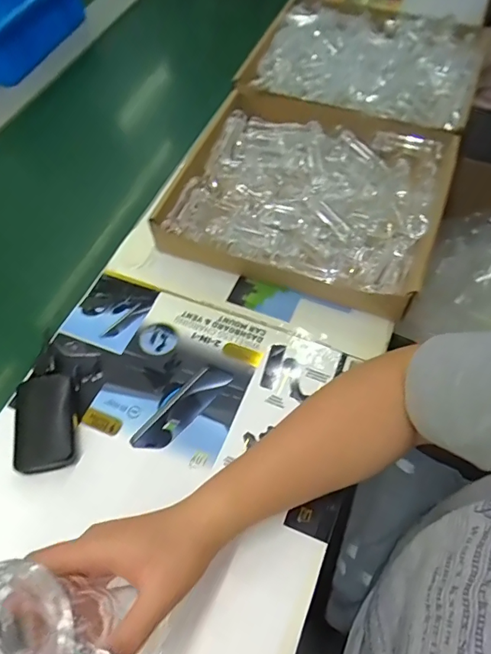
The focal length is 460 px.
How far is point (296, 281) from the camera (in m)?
0.549
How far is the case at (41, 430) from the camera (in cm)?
44.6
